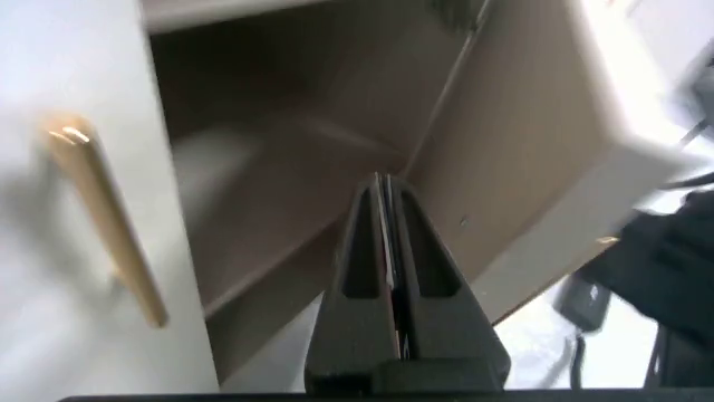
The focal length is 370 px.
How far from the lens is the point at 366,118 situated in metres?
0.543
